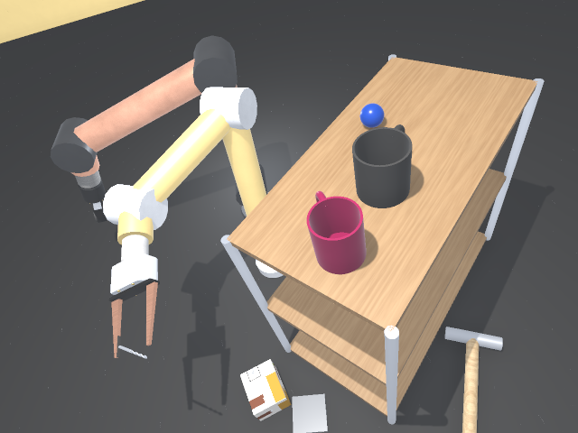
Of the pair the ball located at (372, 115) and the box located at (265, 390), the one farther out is the box.
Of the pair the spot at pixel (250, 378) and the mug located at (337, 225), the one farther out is the spot at pixel (250, 378).
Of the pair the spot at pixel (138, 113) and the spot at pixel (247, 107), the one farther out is the spot at pixel (138, 113).
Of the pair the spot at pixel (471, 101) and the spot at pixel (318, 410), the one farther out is the spot at pixel (318, 410).
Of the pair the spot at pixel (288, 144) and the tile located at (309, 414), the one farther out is the spot at pixel (288, 144).
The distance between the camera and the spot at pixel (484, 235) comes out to 98.3 cm.
